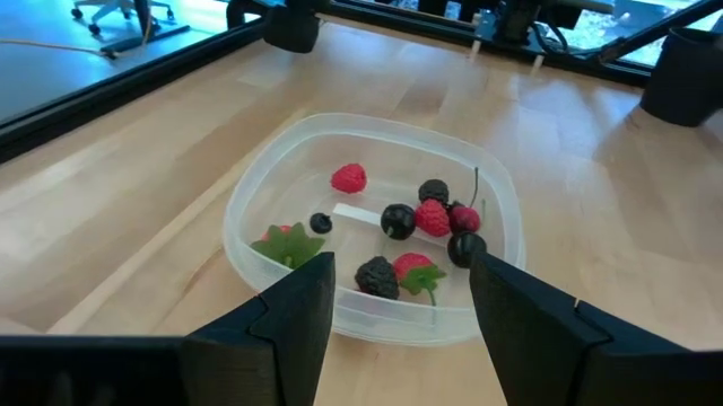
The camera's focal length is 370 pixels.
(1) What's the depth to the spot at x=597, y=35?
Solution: 64.9 cm.
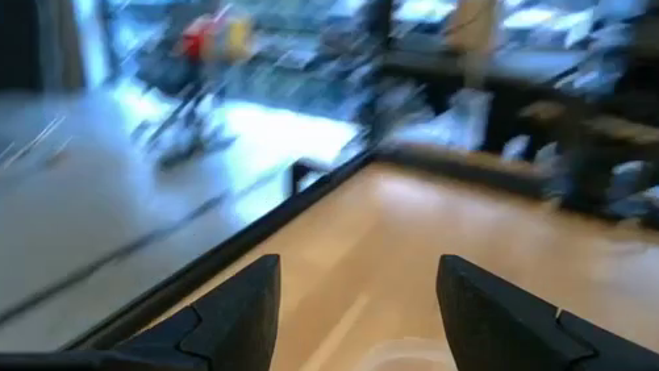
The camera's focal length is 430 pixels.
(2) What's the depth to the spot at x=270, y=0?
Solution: 332.9 cm.
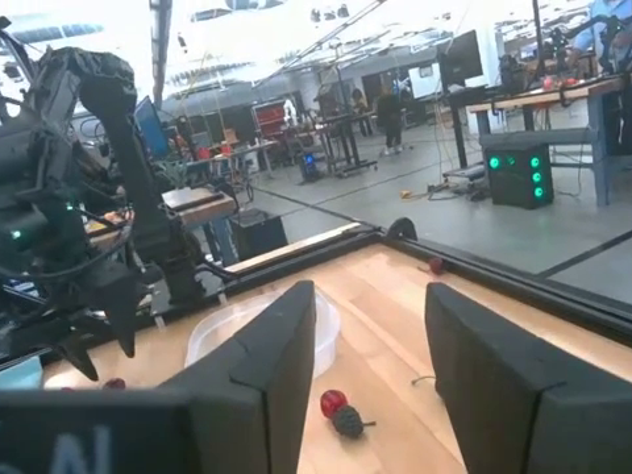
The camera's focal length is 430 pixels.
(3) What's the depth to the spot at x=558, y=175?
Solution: 350.4 cm.
